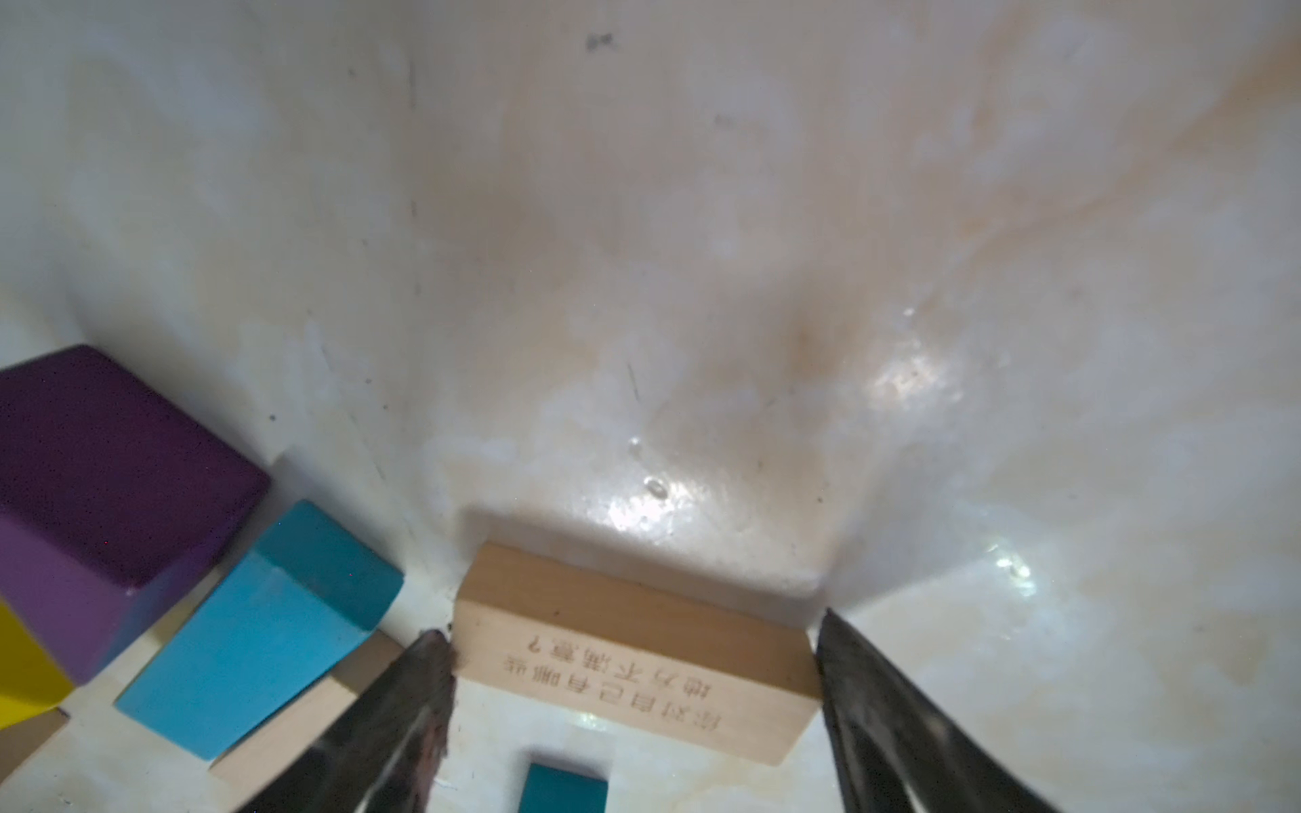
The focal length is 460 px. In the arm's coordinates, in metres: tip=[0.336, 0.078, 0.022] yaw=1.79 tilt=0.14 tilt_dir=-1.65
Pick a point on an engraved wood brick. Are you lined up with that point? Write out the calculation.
Engraved wood brick: pixel (633, 669)
Going straight down, the gripper lands at: (639, 653)
Offset right in the picture ≈ -0.001 m
Offset up in the picture ≈ 0.001 m
Picture right, in the arm's axes = (cos(yaw), sin(yaw)) = (cos(1.79), sin(1.79)) = (-0.217, 0.976)
Picture up, in the arm's axes = (-sin(yaw), cos(yaw)) = (-0.976, -0.217)
Move = offset right * picture right + offset up * picture up = -0.001 * (-0.217, 0.976) + 0.001 * (-0.976, -0.217) = (-0.001, -0.001) m
New position = tip + move = (0.336, 0.078) + (-0.001, -0.001) = (0.335, 0.077) m
Distance to move = sqrt((-0.001)^2 + (-0.001)^2) = 0.001 m
Lined up (within 0.02 m)? 0.001 < 0.02, so yes
